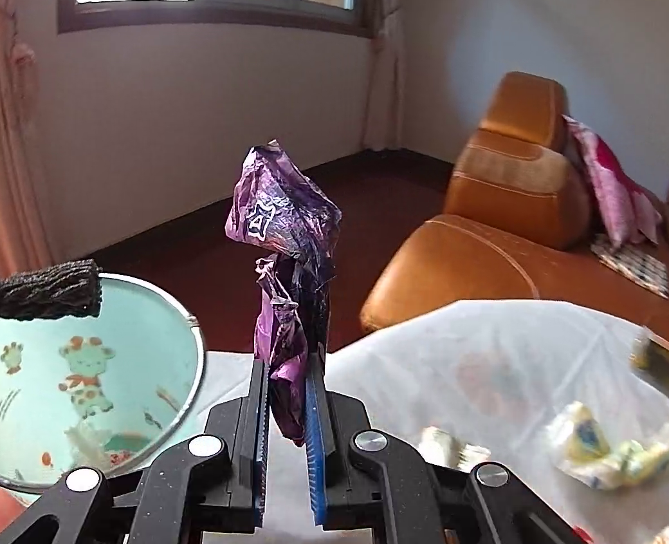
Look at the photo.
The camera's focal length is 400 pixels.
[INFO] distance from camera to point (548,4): 1.76 m
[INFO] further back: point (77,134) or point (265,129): point (265,129)
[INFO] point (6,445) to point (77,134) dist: 1.05 m
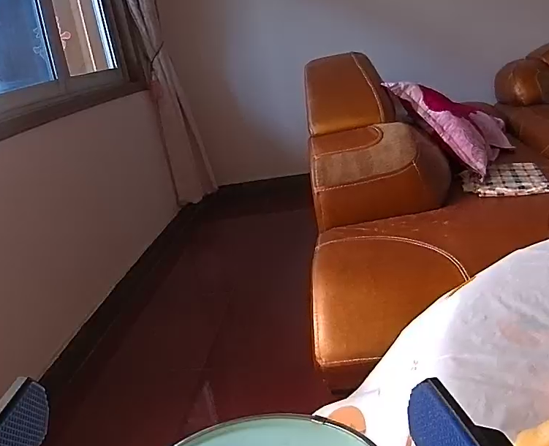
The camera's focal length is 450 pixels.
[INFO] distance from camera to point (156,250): 2.26 m
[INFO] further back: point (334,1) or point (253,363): point (334,1)
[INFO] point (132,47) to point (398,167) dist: 1.75 m
